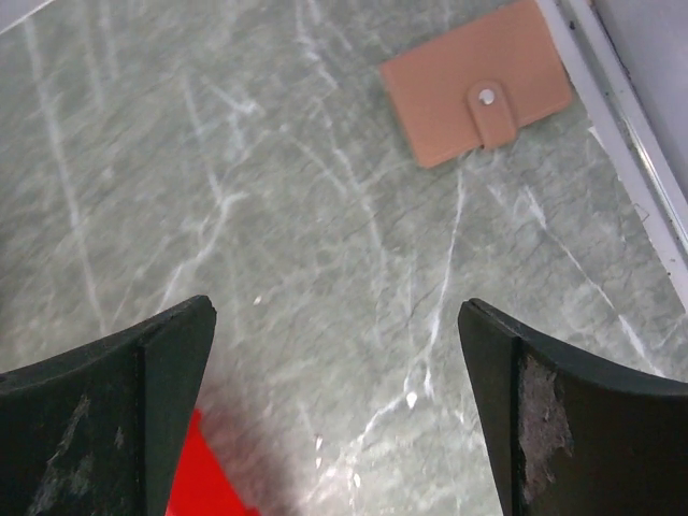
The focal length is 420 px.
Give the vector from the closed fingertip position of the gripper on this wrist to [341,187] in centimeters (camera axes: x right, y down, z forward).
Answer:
(-0.5, -6.5, 15.2)

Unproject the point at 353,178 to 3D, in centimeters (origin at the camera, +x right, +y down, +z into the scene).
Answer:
(0.1, -5.4, 30.0)

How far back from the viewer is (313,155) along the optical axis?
0.990 feet

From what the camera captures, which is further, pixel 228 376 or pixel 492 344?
pixel 228 376

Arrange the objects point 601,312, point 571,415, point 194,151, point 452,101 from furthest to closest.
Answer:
point 194,151 → point 601,312 → point 452,101 → point 571,415

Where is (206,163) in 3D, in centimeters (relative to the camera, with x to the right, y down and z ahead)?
(-10.7, -6.7, 31.0)

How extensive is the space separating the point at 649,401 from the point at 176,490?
287 mm

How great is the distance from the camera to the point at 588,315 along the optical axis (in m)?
0.29

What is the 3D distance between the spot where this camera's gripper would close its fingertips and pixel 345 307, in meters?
0.16

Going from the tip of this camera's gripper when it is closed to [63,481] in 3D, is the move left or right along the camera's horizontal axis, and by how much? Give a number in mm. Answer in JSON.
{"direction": "left", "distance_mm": 47}

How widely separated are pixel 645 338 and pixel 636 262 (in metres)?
0.05

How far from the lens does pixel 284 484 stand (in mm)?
321

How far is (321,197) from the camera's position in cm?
30.3

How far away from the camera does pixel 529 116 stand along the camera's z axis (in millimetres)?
267

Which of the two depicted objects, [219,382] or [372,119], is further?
[219,382]

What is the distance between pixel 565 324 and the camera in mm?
292

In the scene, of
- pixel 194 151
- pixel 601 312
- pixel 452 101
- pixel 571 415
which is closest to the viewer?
pixel 571 415

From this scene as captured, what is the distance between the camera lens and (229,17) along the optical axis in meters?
0.30

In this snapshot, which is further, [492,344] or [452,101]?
[452,101]

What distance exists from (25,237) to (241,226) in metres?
0.18

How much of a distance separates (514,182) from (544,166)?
2.3cm

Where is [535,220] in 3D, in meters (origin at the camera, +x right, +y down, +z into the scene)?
(0.127, -0.023, 0.290)

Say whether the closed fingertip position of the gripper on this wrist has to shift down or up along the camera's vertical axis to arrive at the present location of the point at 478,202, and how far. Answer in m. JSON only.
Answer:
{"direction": "up", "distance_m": 0.053}

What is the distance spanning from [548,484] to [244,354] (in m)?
0.27

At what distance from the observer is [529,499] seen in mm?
92

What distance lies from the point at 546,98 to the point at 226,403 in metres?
0.31

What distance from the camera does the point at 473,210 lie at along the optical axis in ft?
0.96
